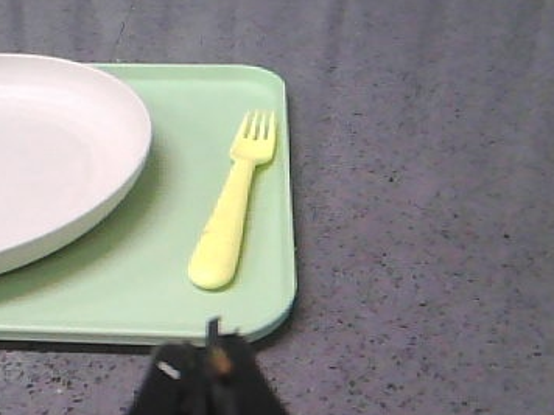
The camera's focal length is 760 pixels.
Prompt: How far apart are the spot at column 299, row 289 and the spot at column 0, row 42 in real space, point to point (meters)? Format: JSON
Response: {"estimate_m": 0.359}

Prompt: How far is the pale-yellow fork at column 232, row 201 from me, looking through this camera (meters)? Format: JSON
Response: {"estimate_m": 0.394}

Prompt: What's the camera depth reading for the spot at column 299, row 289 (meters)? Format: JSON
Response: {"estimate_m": 0.357}

